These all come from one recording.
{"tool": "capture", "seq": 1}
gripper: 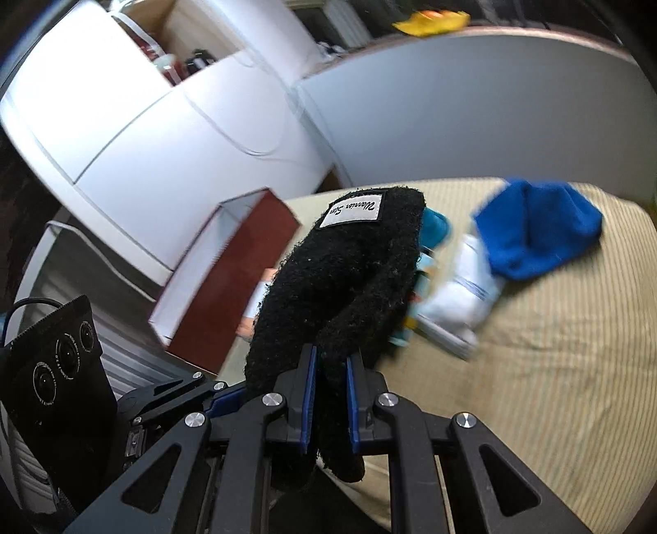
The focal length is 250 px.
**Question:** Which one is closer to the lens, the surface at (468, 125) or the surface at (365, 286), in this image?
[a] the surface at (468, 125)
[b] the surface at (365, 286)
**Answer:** b

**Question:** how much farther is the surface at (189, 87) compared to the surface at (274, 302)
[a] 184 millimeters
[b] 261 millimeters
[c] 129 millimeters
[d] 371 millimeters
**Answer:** b

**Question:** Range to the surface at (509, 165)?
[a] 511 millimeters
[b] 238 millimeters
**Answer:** a

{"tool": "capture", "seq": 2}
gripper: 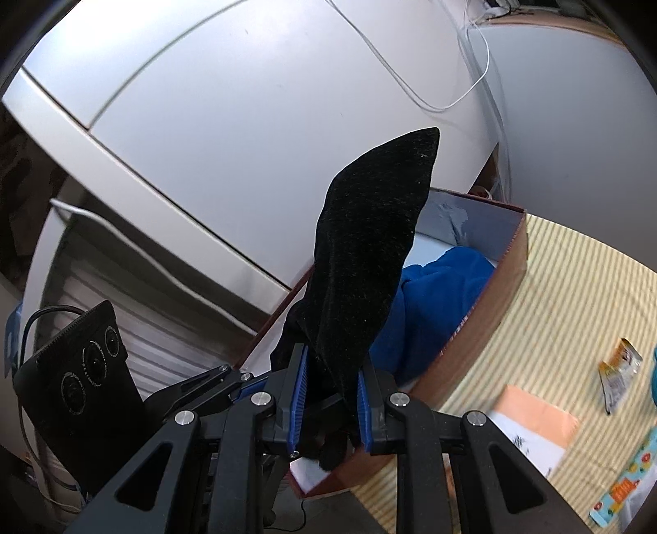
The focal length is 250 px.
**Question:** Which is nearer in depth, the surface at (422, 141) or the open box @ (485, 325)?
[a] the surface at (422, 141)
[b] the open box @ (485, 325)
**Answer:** a

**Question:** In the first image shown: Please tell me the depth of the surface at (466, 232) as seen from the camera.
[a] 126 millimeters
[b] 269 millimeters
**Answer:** b

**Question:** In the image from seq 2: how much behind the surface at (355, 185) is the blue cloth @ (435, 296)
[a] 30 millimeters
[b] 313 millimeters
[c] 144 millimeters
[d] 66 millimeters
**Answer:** c

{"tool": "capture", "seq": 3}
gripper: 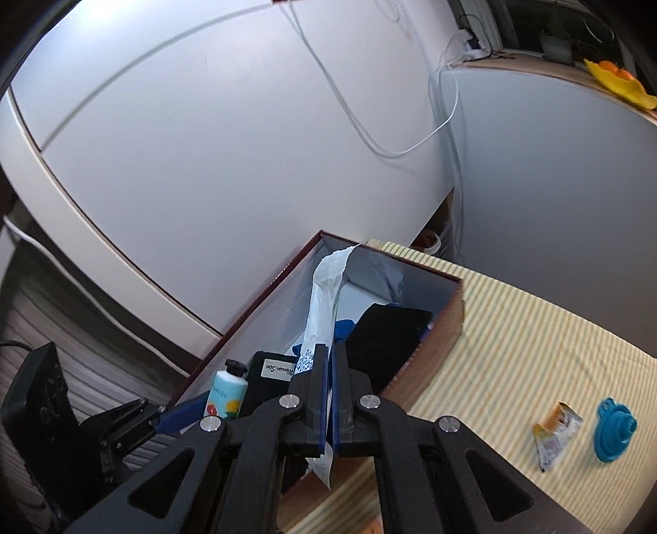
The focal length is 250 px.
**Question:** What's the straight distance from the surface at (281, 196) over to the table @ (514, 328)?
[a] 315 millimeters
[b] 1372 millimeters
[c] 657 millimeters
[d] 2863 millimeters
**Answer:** a

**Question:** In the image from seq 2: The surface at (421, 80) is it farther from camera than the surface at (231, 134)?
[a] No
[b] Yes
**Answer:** b

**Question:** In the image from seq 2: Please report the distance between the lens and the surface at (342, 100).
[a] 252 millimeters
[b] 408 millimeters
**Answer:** a

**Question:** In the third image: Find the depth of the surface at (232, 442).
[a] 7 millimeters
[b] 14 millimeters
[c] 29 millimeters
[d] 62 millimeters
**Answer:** d

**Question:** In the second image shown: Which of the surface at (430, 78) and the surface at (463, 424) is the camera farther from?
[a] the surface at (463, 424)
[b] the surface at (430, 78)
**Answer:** b

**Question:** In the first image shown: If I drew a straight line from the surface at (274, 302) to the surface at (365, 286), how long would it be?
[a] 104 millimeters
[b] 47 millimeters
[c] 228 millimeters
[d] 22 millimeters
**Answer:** b

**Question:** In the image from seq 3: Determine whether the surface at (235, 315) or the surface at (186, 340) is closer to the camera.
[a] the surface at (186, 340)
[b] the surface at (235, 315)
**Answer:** a

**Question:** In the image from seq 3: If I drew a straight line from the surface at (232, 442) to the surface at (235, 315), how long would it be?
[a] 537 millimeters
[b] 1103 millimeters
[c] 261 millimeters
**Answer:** c

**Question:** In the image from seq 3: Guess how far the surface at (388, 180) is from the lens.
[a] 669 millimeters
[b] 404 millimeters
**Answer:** b

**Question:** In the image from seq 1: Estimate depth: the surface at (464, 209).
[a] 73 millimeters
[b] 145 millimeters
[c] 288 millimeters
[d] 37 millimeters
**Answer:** c

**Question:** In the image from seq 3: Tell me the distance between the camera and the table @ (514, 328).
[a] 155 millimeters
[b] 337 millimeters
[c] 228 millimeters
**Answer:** c

